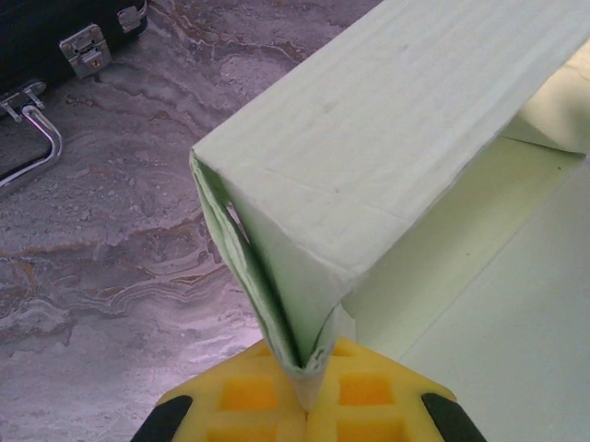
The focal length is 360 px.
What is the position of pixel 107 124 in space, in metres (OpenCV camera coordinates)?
(-0.138, -0.070, 0.259)

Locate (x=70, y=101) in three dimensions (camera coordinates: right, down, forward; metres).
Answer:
(-0.162, -0.085, 0.254)

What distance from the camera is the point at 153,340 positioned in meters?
0.251

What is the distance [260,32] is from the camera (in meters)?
0.299

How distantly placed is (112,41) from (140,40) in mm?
37

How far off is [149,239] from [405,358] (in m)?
0.194

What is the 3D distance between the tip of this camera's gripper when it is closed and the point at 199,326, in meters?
0.187

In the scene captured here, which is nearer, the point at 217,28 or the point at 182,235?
the point at 182,235

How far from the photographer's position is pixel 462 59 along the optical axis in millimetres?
70

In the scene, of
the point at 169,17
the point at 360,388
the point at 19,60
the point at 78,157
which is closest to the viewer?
the point at 360,388

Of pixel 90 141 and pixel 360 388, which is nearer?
pixel 360 388

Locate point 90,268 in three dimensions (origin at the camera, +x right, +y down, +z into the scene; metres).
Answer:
(-0.143, 0.032, 0.245)

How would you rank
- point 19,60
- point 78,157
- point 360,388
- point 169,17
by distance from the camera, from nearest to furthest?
1. point 360,388
2. point 19,60
3. point 78,157
4. point 169,17

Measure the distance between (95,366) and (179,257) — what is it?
0.292 feet

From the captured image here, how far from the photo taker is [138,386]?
24.5 cm

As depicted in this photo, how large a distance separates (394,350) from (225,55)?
0.255 meters

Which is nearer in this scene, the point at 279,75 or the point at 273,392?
the point at 273,392

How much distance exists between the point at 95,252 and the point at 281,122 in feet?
0.754

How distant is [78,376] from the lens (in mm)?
236

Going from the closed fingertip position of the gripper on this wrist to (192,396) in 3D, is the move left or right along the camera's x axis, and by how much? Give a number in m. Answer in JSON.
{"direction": "left", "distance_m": 0.020}

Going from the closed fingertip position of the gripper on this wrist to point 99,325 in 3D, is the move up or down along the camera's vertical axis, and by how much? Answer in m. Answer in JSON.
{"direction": "down", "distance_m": 0.035}

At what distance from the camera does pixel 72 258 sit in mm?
243

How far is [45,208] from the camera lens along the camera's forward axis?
0.242 m

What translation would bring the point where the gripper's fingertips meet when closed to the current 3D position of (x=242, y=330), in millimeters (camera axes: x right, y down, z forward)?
(-43, 46, 175)

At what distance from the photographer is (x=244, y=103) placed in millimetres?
289

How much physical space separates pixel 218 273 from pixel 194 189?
0.066m

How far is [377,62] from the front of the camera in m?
0.071
